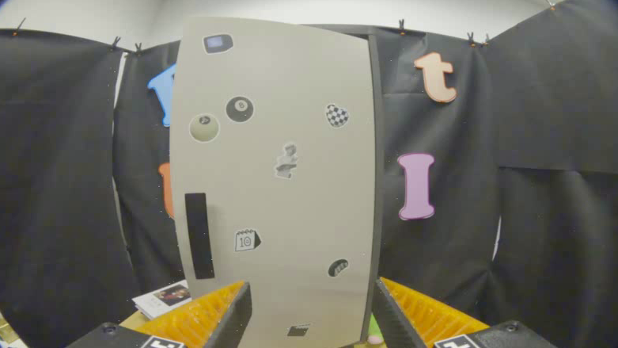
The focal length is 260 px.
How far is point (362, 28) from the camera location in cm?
110.1

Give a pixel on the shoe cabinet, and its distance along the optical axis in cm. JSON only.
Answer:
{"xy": [277, 189], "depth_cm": 41.7}

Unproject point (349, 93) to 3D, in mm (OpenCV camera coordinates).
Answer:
(77, -177, 470)

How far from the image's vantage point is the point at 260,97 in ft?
1.321

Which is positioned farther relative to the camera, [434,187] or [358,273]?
[434,187]

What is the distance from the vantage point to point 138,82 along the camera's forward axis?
116.4cm

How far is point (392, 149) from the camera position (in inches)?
43.30

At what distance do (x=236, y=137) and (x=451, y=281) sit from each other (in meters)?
1.293

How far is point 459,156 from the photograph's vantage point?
1082 millimetres

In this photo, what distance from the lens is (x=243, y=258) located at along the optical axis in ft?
1.285

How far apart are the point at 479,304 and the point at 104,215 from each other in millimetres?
2130

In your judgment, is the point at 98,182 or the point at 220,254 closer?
the point at 220,254

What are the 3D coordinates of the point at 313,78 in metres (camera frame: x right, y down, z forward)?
(0.009, -0.198, 0.439)

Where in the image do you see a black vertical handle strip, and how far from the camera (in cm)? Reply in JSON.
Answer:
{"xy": [199, 235], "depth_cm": 36.0}

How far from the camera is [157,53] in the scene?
116.8cm

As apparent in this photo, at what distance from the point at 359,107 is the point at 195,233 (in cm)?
38.7

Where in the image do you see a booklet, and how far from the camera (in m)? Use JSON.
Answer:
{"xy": [164, 298], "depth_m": 0.700}

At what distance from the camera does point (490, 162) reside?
3.436 ft

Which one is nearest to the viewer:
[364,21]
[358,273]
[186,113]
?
[186,113]

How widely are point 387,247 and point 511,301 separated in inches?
30.10
